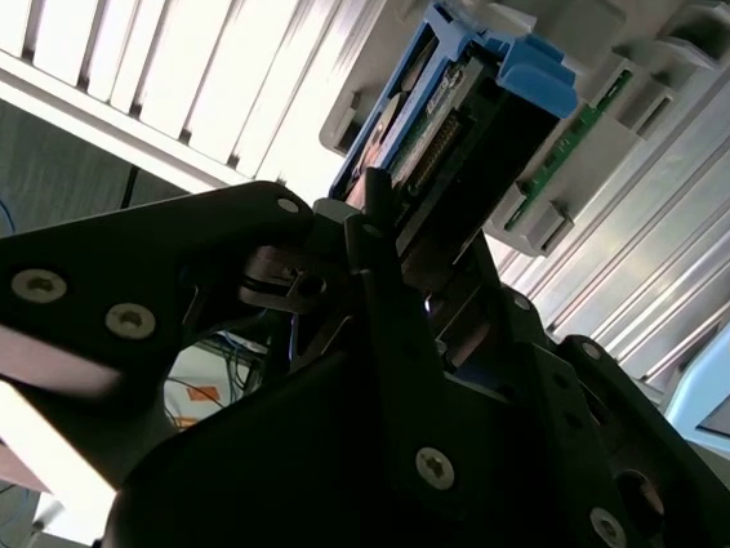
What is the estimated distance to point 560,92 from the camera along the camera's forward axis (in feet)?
0.346

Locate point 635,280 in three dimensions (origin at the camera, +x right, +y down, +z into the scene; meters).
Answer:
(0.236, 0.006, 0.438)

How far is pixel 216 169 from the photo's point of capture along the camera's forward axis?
407 millimetres

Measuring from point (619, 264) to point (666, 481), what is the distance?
37.6cm

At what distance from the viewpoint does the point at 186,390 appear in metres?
1.532

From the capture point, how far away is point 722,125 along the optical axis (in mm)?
364

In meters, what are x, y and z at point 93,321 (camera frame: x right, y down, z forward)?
(-0.036, 0.006, 0.068)

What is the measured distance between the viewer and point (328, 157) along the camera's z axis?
39.6 centimetres

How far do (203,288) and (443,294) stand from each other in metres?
0.064

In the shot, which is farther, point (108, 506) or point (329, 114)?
point (329, 114)

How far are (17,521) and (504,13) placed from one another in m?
2.533

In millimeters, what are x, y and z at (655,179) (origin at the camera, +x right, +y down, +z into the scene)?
(227, -74, 389)

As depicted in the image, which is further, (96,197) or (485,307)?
(96,197)

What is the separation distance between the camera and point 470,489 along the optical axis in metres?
0.068

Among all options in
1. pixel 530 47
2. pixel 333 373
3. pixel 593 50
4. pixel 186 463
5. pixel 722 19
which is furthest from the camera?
pixel 722 19

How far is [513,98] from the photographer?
11.0 cm

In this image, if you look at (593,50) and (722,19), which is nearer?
(593,50)

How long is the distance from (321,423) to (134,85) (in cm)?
37.8

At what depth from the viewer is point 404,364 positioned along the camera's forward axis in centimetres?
8.1

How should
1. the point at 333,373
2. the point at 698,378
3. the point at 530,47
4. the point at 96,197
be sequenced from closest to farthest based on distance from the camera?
1. the point at 333,373
2. the point at 530,47
3. the point at 698,378
4. the point at 96,197

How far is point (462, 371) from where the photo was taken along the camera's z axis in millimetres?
123

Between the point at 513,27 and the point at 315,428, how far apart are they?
335 millimetres

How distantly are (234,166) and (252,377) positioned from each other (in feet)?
3.536
